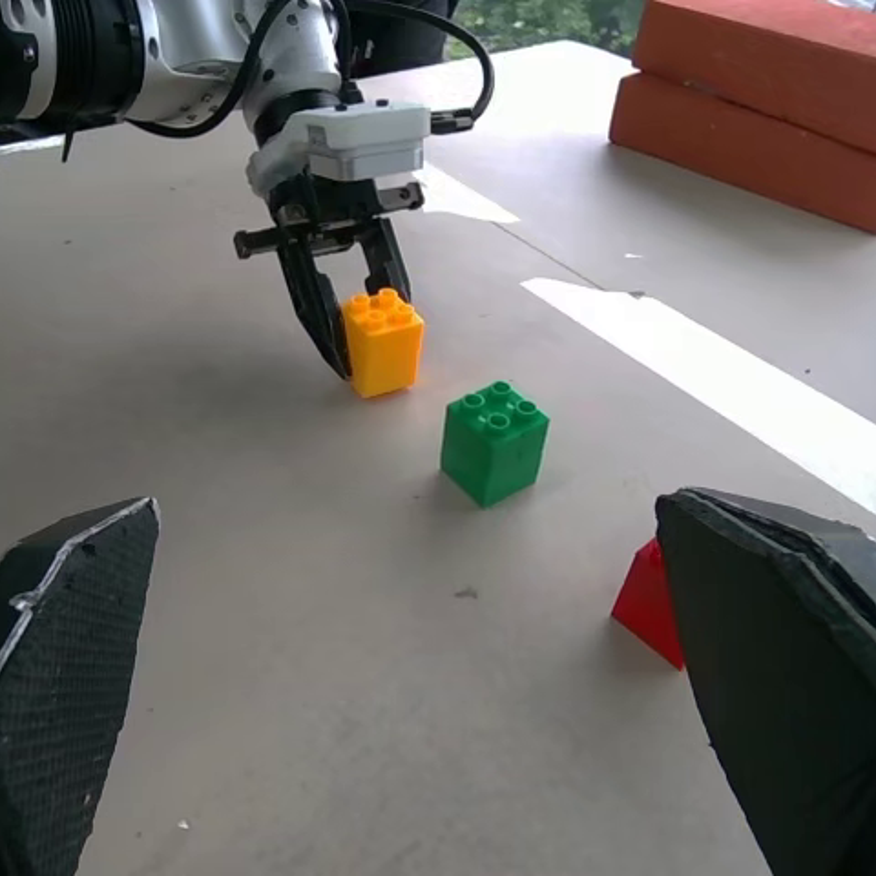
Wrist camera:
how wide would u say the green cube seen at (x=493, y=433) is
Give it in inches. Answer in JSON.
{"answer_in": 1.9}

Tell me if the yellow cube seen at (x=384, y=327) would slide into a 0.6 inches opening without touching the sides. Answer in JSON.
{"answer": false}

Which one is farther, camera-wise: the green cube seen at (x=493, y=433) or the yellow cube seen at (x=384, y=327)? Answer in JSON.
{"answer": "yellow cube"}

